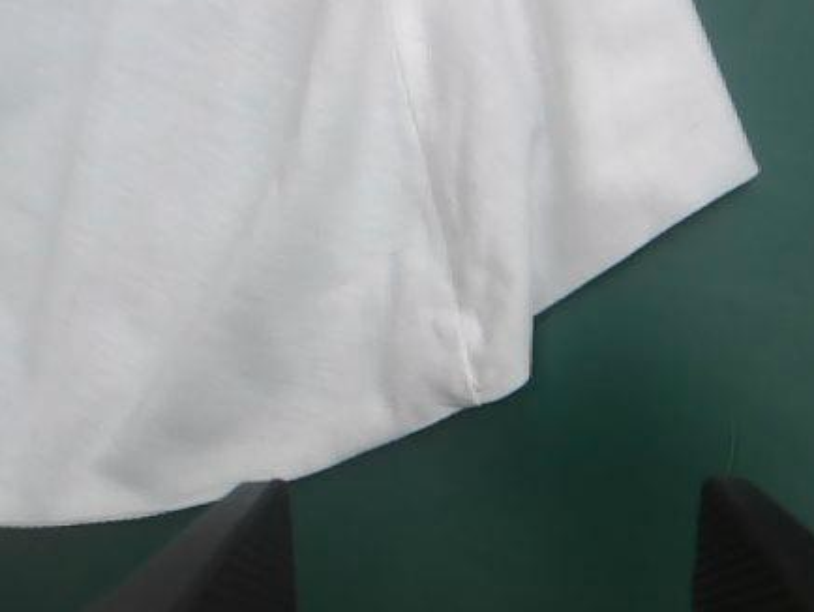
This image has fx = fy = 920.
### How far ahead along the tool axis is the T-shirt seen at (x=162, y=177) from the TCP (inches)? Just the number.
5.6

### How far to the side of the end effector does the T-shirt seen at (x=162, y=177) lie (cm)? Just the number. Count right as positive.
-8.6

